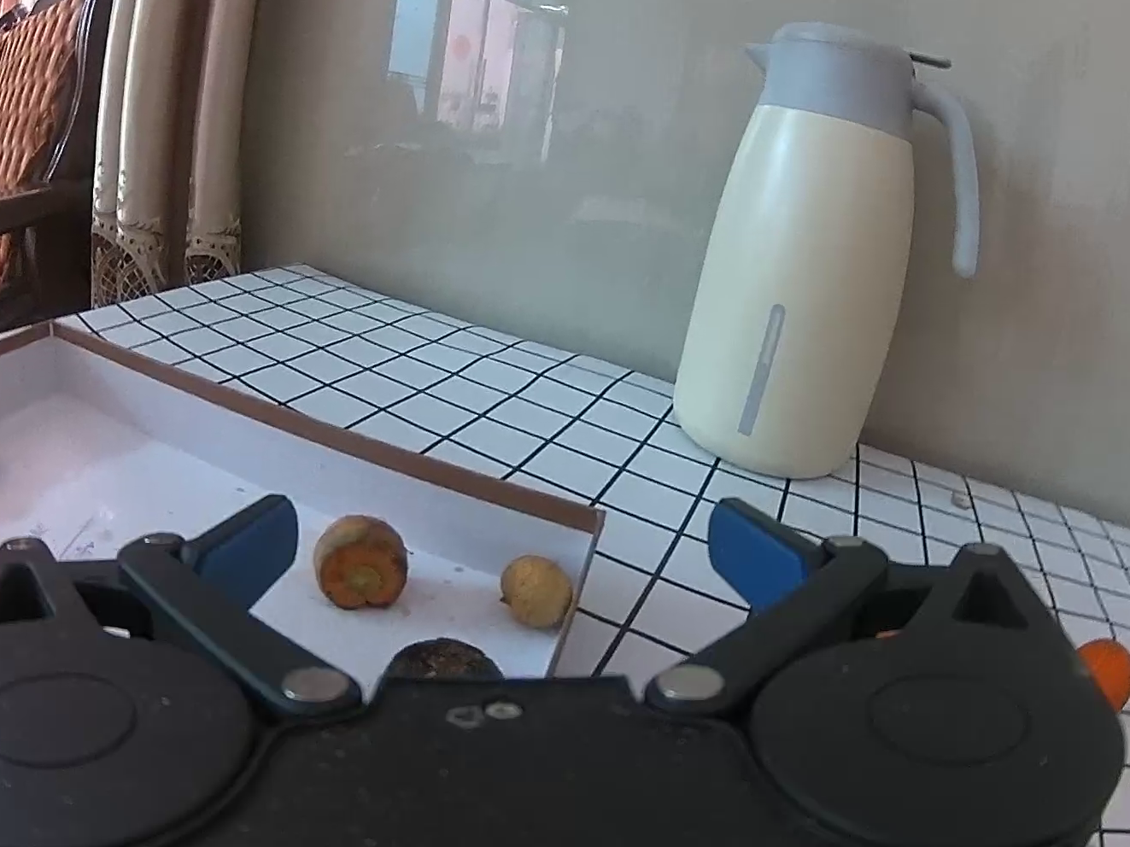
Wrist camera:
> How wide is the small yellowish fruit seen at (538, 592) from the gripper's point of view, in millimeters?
Around 30 millimeters.
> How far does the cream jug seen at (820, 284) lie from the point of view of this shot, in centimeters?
Around 33 centimeters.
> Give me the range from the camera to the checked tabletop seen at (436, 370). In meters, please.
Around 0.46 meters.
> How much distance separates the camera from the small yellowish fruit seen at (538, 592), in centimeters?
Around 23 centimeters.
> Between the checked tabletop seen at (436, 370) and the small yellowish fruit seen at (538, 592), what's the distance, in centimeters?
Around 26 centimeters.
